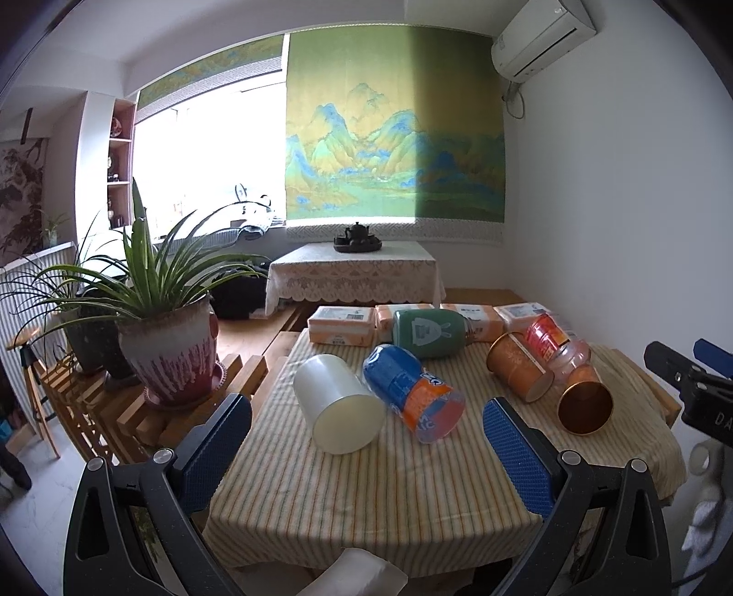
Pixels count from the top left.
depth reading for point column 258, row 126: 2080 mm.
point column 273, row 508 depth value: 195 mm.
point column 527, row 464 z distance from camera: 71 mm.
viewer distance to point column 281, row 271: 1179 mm.
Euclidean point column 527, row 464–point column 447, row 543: 172 mm.
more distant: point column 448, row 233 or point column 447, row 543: Point column 448, row 233.
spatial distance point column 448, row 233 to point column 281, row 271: 1135 mm.
